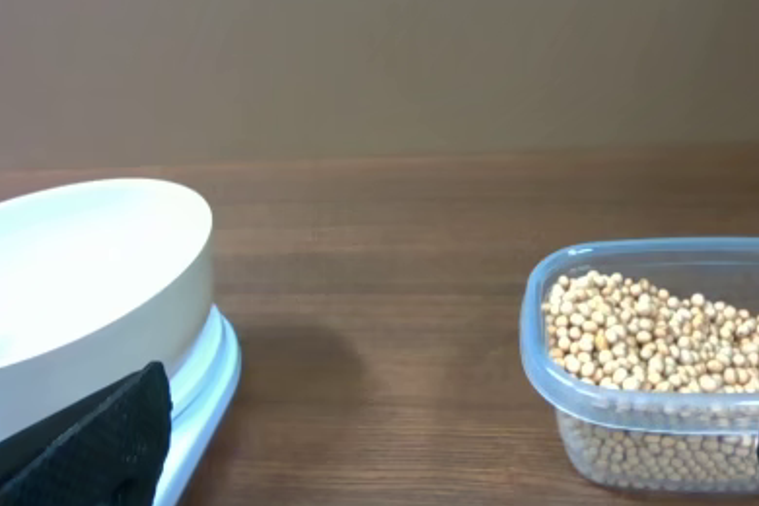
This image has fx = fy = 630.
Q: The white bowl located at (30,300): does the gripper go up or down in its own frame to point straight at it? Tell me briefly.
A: The gripper should go down.
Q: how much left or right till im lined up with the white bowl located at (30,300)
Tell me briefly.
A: Roughly 26.1 centimetres left for the white bowl.
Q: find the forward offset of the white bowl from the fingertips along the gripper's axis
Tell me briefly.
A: Estimated 22.6 centimetres.
